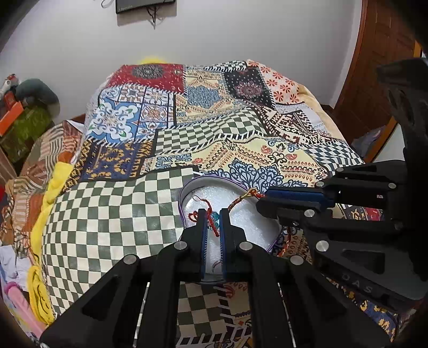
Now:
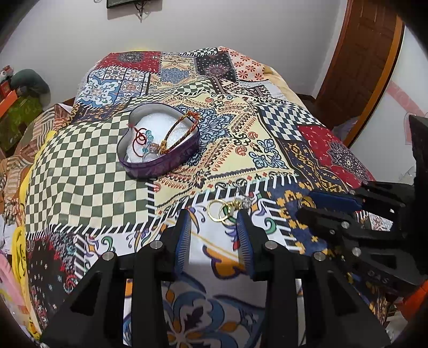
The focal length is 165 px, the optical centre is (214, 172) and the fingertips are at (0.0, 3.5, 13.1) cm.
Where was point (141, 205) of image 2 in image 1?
[215, 314]
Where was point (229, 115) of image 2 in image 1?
[300, 184]
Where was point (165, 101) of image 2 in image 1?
[215, 155]
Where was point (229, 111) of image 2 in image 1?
[298, 176]
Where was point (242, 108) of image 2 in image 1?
[312, 173]
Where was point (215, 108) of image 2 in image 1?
[277, 165]
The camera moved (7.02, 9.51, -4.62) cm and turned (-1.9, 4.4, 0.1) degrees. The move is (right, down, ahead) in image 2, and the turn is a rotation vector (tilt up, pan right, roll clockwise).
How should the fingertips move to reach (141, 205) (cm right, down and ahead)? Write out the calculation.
Same point in image 1: (215, 314)
Lens distortion: too large to triangulate
Estimated depth: about 16.3 cm
Right of the camera: about -7.9 cm
Down from the camera: about 3.6 cm
Offset = (right, down, depth) - fingertips = (-7.9, 3.6, 16.3) - (0.0, 3.5, 13.1) = (-7.9, 0.1, 3.2) cm
Would closing now pinch that exact spot? no
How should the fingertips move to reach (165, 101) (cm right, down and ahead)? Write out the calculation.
Same point in image 1: (215, 155)
Lens distortion: too large to triangulate
Estimated depth: about 26.0 cm
Right of the camera: about -8.5 cm
Down from the camera: about -12.4 cm
Offset = (right, down, depth) - fingertips = (-8.5, -12.4, 26.0) - (0.0, 3.5, 13.1) = (-8.5, -15.9, 12.9) cm
Would closing now pinch that exact spot? no
